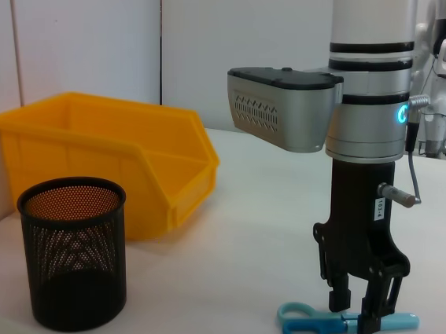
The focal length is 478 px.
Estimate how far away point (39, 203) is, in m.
0.41
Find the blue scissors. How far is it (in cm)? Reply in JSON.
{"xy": [308, 327], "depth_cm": 40.7}
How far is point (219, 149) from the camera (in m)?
0.82
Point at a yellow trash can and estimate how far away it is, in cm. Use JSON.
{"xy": [100, 155], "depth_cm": 48.5}
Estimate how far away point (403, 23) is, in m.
0.30
